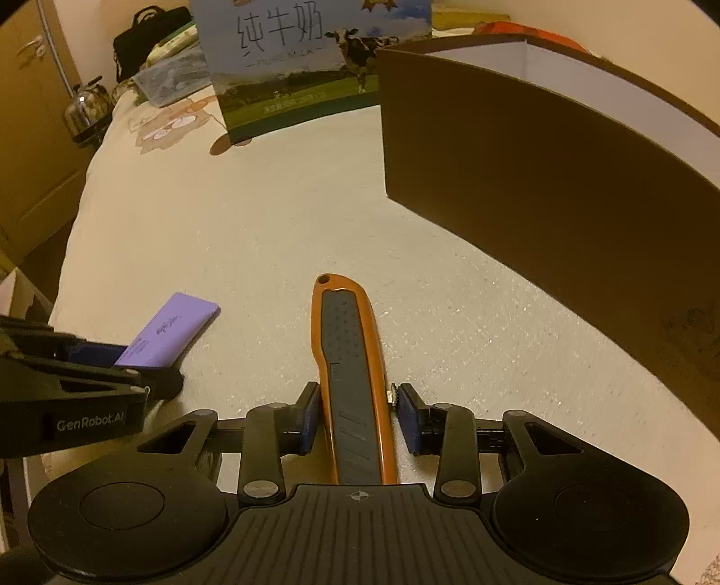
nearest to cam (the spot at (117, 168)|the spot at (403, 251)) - The spot at (403, 251)
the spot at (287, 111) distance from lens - 33.9 cm
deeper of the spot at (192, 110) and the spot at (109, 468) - The spot at (192, 110)
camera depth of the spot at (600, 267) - 14.5 cm
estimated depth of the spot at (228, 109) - 31.0 cm
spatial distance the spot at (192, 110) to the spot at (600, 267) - 63.8 cm
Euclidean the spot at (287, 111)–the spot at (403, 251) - 25.6 cm
